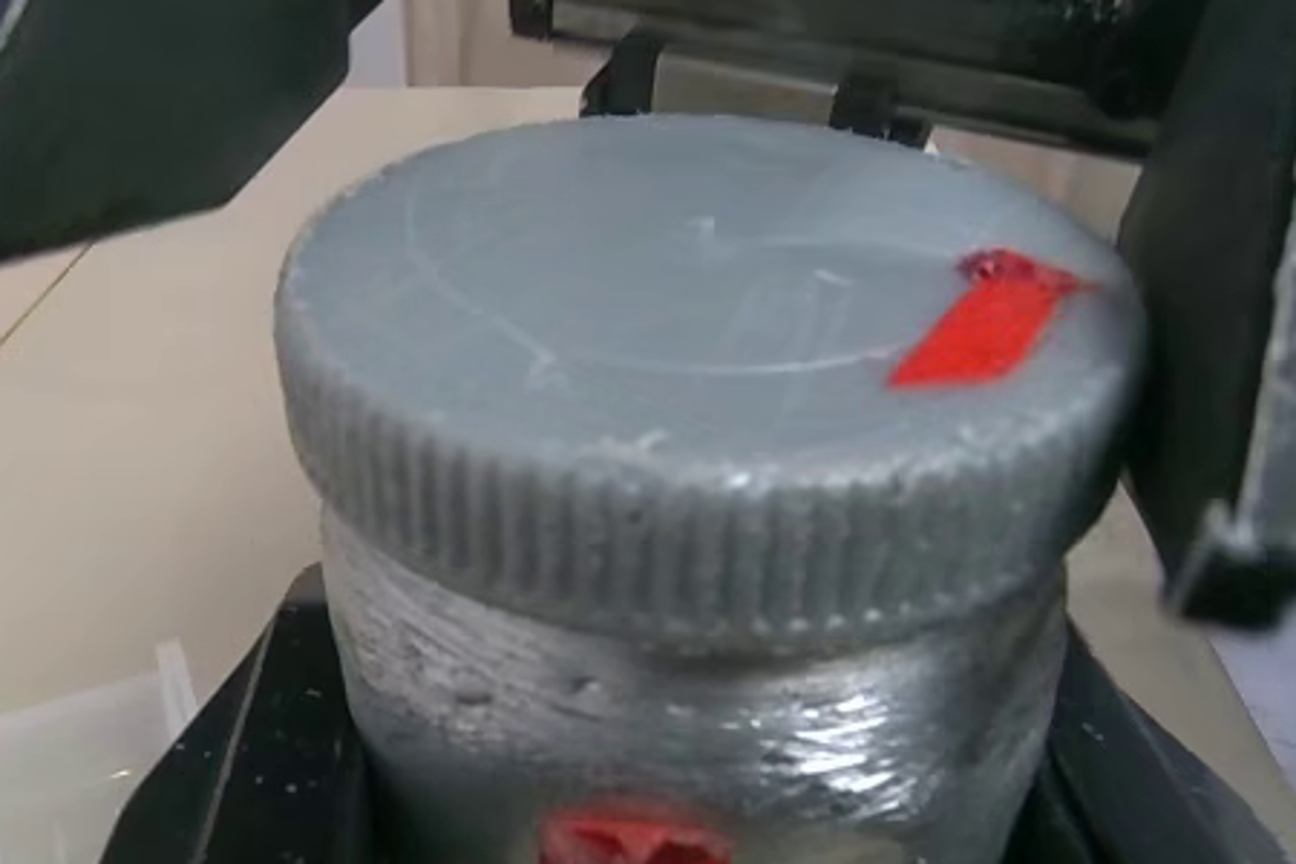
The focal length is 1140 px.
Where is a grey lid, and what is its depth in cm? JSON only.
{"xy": [591, 352], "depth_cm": 5.4}
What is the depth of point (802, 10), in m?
0.105
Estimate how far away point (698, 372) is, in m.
0.053
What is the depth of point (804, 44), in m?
0.107
